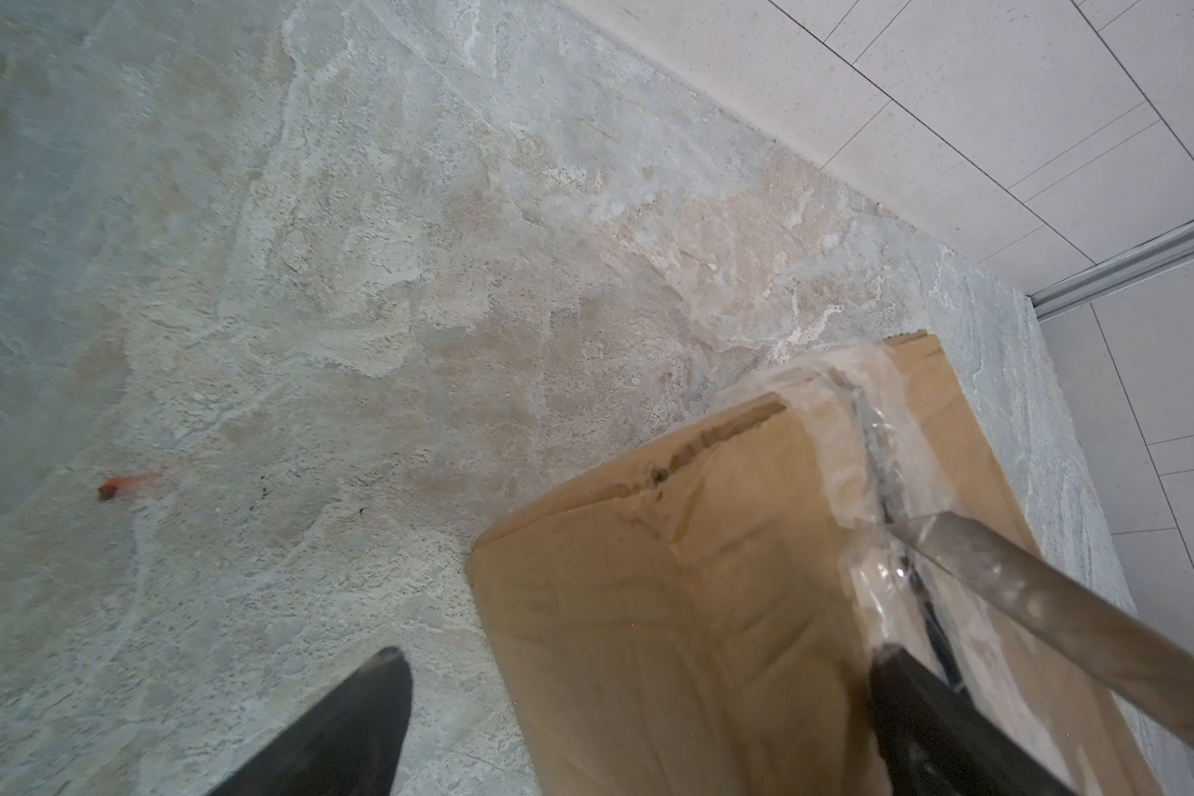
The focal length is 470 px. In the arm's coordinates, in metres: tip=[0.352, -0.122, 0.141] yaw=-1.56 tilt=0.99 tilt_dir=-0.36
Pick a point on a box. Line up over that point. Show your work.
Box: at (691, 597)
Spot straight below the gripper: (633, 674)
Error right in the image ~ -0.002 m
Error up in the image ~ 0.012 m
Image right, in the arm's axes = (cos(yaw), sin(yaw)) = (cos(-1.56), sin(-1.56)) = (0.011, -1.000)
Image up, in the arm's axes = (-sin(yaw), cos(yaw)) = (1.000, 0.011)
Move = error right * image right + error up * image up = -0.002 * (0.011, -1.000) + 0.012 * (1.000, 0.011) = (0.012, 0.002) m
New position = tip + move = (0.352, -0.122) + (0.012, 0.002) = (0.364, -0.120) m
Length of the move = sqrt(0.012**2 + 0.002**2) = 0.012 m
Lined up before moving (within 0.02 m)? 0.012 < 0.02, so yes
